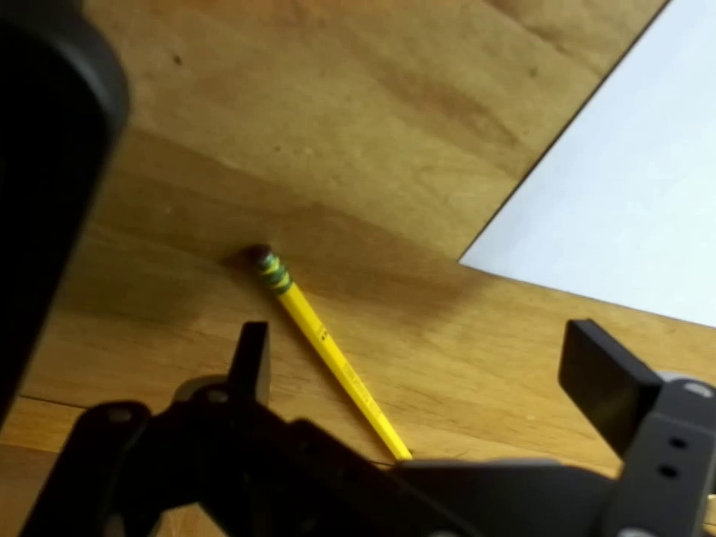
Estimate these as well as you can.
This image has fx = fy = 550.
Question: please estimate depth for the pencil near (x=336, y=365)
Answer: Approximately 18.9 centimetres.

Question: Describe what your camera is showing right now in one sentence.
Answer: A yellow pencil and a white sheet lie on a wooden surface, with the black fingers of my gripper at the bottom of the view.

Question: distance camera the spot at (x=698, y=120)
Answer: Approximately 13.5 centimetres.

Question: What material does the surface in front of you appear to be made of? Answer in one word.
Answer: Wood

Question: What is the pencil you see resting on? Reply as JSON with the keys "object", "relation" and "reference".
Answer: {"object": "pencil", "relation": "on", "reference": "wooden surface"}

